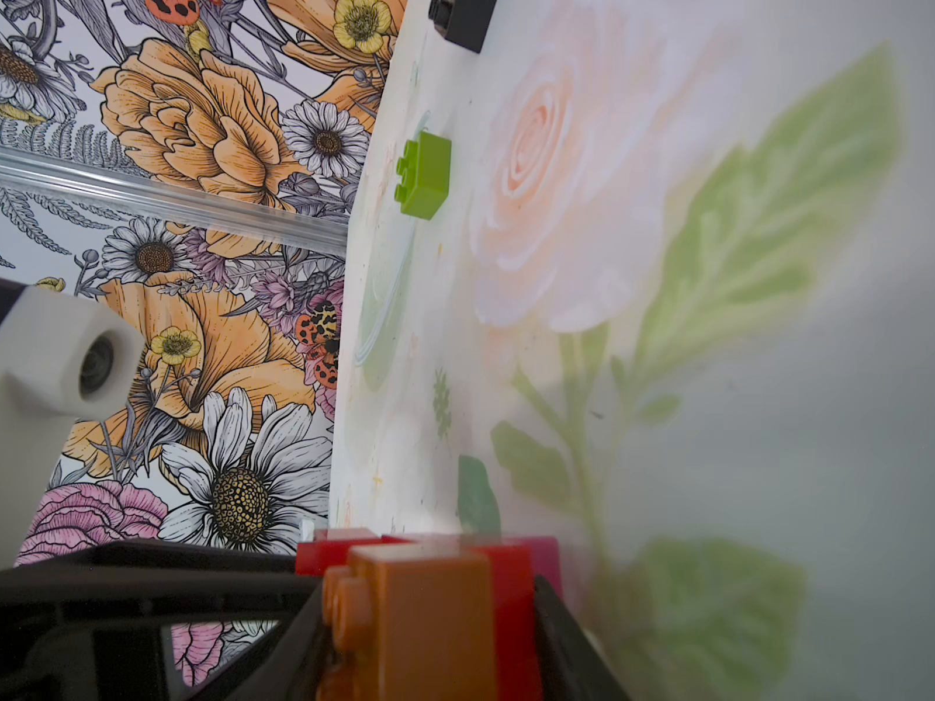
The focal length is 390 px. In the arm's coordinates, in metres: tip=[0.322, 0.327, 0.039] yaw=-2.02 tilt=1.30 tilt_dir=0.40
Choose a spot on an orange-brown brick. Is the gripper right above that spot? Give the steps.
Orange-brown brick: at (422, 612)
Spot straight below the gripper: (559, 577)
Offset right in the image ≈ 0.026 m, after correcting for the viewing angle (in raw pixels, the point is left of the landing spot)
Offset up in the image ≈ 0.005 m, after correcting for the viewing angle (in raw pixels, the point is below the landing spot)
Image right, in the arm's axes = (cos(yaw), sin(yaw)) = (cos(-2.02), sin(-2.02)) = (-0.434, -0.901)
Image up, in the arm's axes = (-sin(yaw), cos(yaw)) = (0.901, -0.434)
Move = offset right * image right + offset up * image up = 0.026 * (-0.434, -0.901) + 0.005 * (0.901, -0.434) = (-0.007, -0.026) m
Target = tip + move = (0.322, 0.327) + (-0.007, -0.026) = (0.315, 0.301) m
Distance to move = sqrt((-0.007)^2 + (-0.026)^2) = 0.027 m
Lined up (within 0.02 m)? 0.027 >= 0.02, so no
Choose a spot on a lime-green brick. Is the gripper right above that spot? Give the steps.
Lime-green brick: at (425, 176)
Spot straight below the gripper: (559, 577)
Offset right in the image ≈ -0.084 m
Offset up in the image ≈ 0.175 m
Image right, in the arm's axes = (cos(yaw), sin(yaw)) = (cos(-2.02), sin(-2.02)) = (-0.434, -0.901)
Image up, in the arm's axes = (-sin(yaw), cos(yaw)) = (0.901, -0.434)
Move = offset right * image right + offset up * image up = -0.084 * (-0.434, -0.901) + 0.175 * (0.901, -0.434) = (0.194, 0.000) m
Target = tip + move = (0.322, 0.327) + (0.194, 0.000) = (0.516, 0.327) m
Distance to move = sqrt(0.194^2 + 0.000^2) = 0.194 m
Lined up (within 0.02 m)? 0.194 >= 0.02, so no
